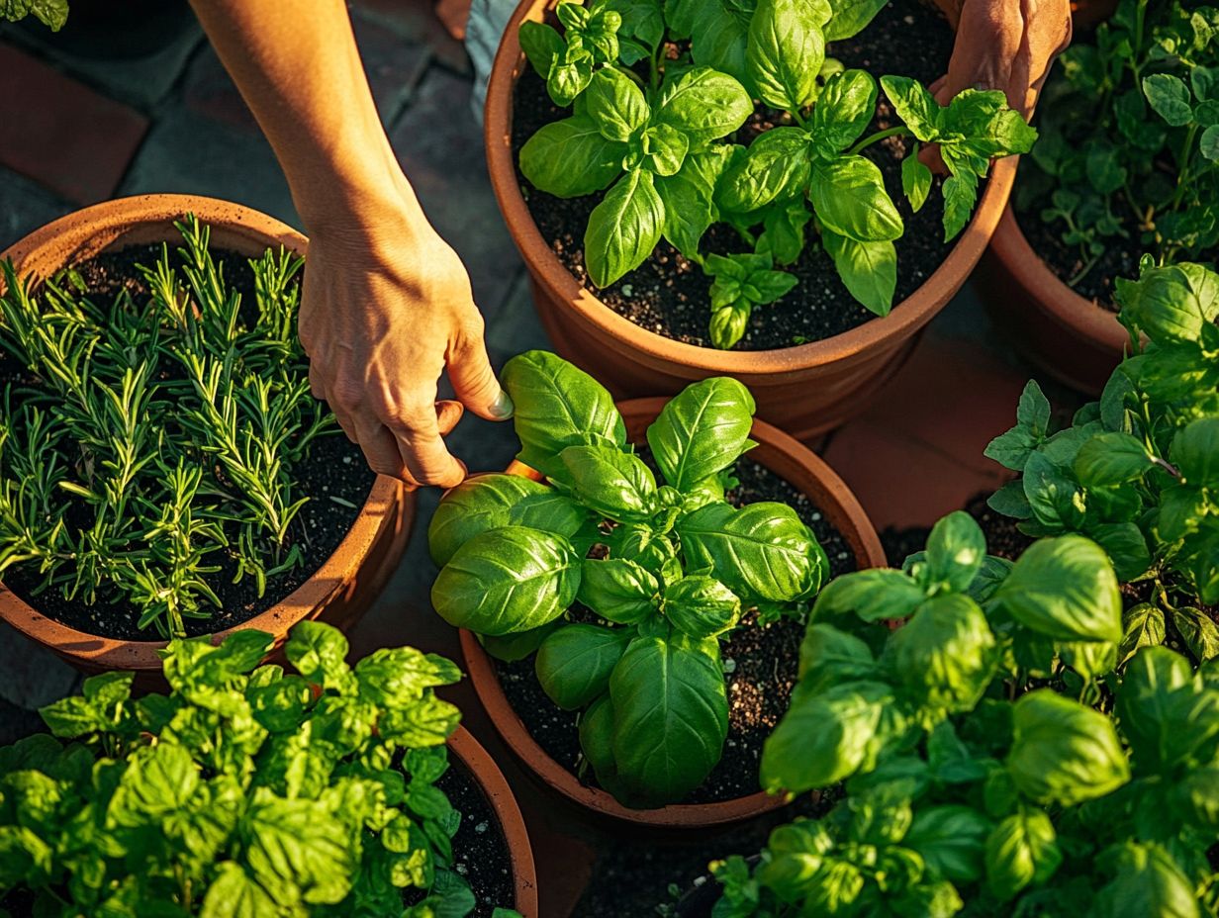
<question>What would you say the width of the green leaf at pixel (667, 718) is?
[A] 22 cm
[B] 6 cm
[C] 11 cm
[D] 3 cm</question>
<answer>[B] 6 cm</answer>
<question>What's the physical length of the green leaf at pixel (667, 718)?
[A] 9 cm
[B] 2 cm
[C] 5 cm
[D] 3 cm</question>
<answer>[A] 9 cm</answer>
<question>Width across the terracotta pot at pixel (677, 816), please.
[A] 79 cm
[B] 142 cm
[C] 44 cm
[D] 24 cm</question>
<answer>[D] 24 cm</answer>
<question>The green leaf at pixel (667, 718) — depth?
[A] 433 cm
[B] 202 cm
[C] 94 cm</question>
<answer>[C] 94 cm</answer>
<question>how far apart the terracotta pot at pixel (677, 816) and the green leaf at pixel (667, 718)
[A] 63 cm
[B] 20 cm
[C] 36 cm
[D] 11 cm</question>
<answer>[D] 11 cm</answer>
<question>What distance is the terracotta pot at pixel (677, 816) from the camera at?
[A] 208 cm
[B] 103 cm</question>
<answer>[B] 103 cm</answer>
